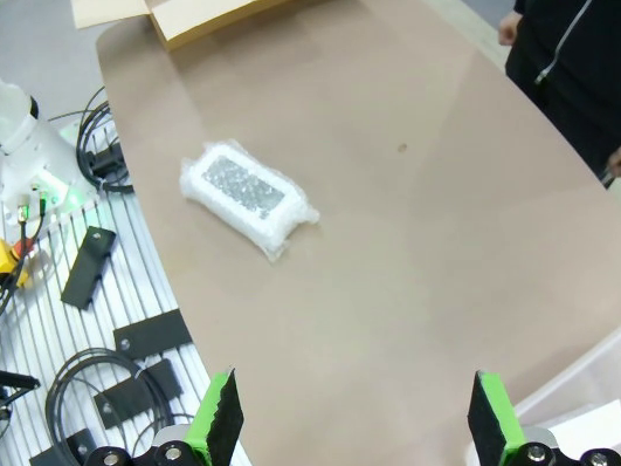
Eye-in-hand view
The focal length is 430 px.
depth from camera for the spot at pixel 613,108
(1) 6.4 inches
(2) 37.0 inches
(3) 20.6 inches
(4) 11.5 inches
=> 3
The spot at pixel 467,64 is how far from the camera?
(1) 20.6 inches
(2) 192.4 inches
(3) 43.4 inches
(4) 91.4 inches
=> 1
If you measured straight from the spot at pixel 177,135 to the spot at pixel 467,64 with a ruler, what would you get?
(1) 26.5 inches
(2) 15.7 inches
(3) 75.7 inches
(4) 44.8 inches
=> 2
Camera-to-spot at pixel 411,219 range?
(1) 17.7 inches
(2) 11.1 inches
(3) 7.0 inches
=> 1
how much farther is the spot at pixel 177,135 compared to the spot at pixel 384,357
(1) 22.8 inches
(2) 5.6 inches
(3) 2.8 inches
(4) 11.3 inches
=> 2
Check whether the spot at pixel 370,223 lies at a greater depth than the spot at pixel 415,45.
(1) No
(2) Yes
=> 1
